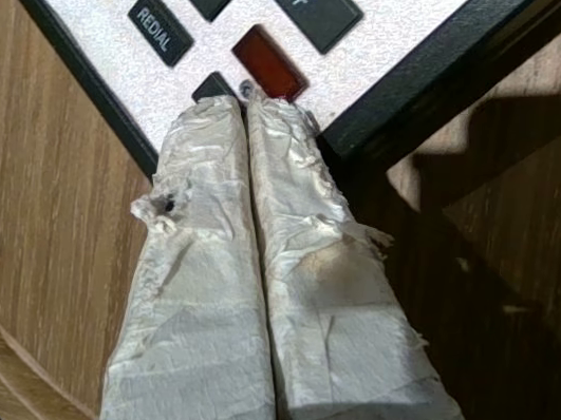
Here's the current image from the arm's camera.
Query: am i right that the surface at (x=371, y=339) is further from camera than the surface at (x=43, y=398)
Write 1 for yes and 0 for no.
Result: 0
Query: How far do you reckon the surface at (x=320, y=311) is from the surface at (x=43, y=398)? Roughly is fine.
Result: 136 mm
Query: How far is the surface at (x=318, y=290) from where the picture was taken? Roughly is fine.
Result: 86 mm
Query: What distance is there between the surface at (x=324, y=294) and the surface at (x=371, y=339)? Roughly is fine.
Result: 8 mm
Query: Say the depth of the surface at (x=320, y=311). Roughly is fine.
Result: 84 mm
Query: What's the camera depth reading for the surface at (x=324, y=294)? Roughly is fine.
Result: 86 mm
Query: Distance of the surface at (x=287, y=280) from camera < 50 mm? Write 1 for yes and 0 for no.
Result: 0
